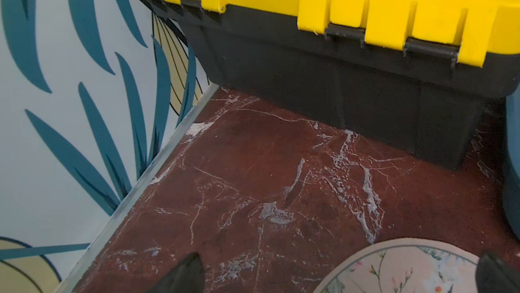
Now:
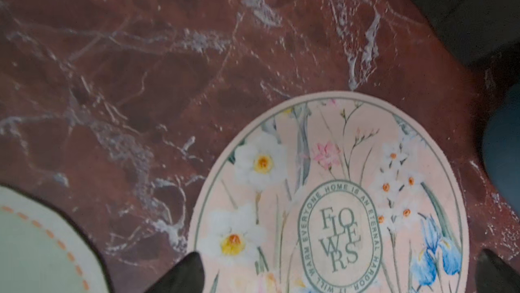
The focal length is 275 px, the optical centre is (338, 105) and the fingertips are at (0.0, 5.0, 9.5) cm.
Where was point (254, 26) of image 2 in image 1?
[274, 231]
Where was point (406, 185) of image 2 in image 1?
out of view
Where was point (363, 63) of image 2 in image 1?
[371, 213]
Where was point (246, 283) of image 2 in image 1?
out of view
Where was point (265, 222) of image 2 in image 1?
out of view
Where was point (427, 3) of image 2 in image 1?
[397, 140]
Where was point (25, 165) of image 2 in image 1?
out of view
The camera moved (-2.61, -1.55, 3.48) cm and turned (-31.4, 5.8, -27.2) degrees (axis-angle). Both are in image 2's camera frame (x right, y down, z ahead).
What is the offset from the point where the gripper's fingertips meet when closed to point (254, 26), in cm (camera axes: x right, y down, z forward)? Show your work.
Match in image 1: (274, 231)
Lens distortion: small, but non-square pixels can throw off triangulation
Depth ≈ 19.4 cm
Right of the camera ≈ -5.9 cm
Down from the camera ≈ -5.2 cm
From the fingertips = (right, down, depth) − fingertips = (-5.9, -5.2, 19.4) − (0.0, 5.0, 9.5) = (-5.9, -10.2, 9.9) cm
Would the fingertips close on that exact spot? no
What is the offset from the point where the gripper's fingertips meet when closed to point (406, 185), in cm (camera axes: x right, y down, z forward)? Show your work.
Match in image 1: out of view, so can't triangulate
Depth ≈ 19.3 cm
Right of the camera ≈ 4.8 cm
Down from the camera ≈ 5.3 cm
From the fingertips = (right, down, depth) − fingertips = (4.8, 5.3, 19.3) − (0.0, 5.0, 9.5) = (4.8, 0.3, 9.8) cm
Would the fingertips close on that exact spot? no
